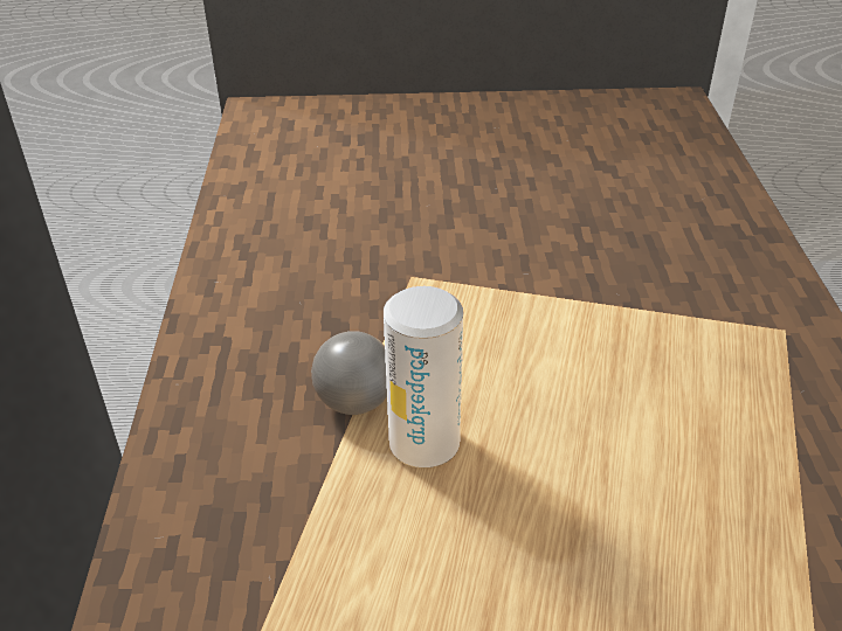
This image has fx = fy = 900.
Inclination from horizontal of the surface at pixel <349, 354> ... 22 deg
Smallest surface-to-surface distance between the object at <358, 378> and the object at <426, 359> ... 1.2 centimetres
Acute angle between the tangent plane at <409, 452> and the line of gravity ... 0 deg
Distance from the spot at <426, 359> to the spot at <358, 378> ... 9.1 centimetres
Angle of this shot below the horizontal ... 39 deg
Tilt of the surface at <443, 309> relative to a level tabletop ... 0 deg
